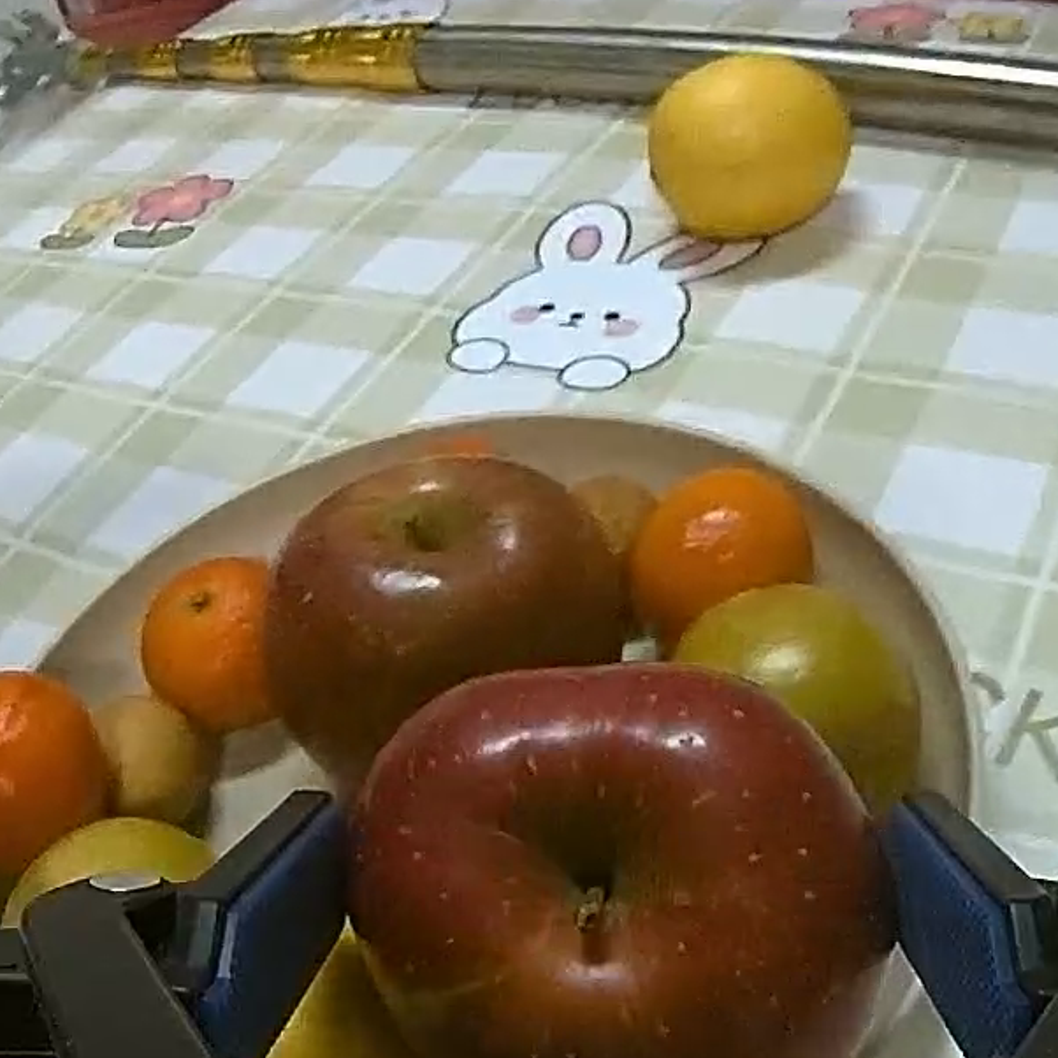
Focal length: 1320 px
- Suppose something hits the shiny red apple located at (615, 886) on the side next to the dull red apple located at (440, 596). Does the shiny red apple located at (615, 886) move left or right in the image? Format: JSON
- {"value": "right"}
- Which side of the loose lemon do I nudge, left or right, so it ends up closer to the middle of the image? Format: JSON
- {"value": "right"}
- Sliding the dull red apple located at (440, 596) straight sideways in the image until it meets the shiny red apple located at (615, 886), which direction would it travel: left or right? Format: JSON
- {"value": "right"}
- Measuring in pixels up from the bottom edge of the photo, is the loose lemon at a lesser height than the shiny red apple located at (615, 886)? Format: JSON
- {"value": "no"}
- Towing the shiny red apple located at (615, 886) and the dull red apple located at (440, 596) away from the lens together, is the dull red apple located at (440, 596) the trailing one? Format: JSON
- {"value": "no"}
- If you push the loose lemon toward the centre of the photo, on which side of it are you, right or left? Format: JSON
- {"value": "right"}
